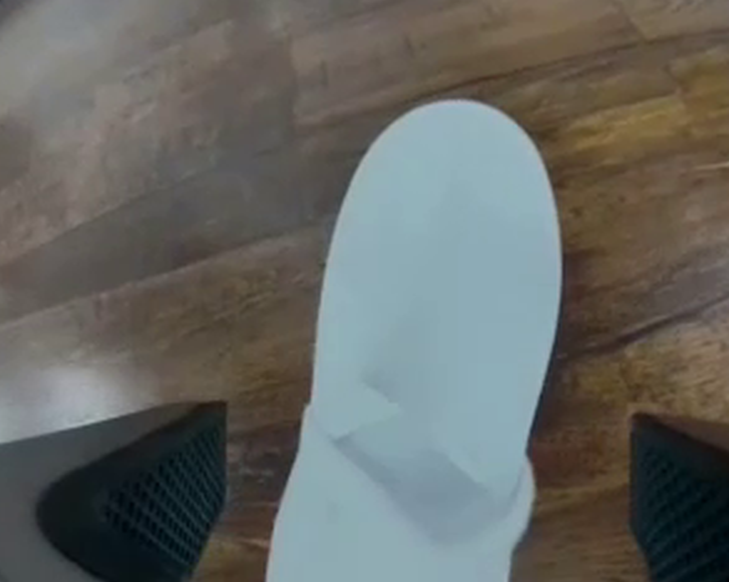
Operator: Along the viewing direction, how far away is the slipper located at [431, 279]? Give it in centimetres. Leave out the unit.
Robot: 18.0
Operator: What's the distance from my viewpoint to the spot at pixel [618, 21]? Give it in centimetres. Leave out the unit.
Robot: 19.1
Operator: Need depth of the spot at pixel [692, 324] from the camera. Give it in centimetres. Leave out the unit.
Robot: 14.9
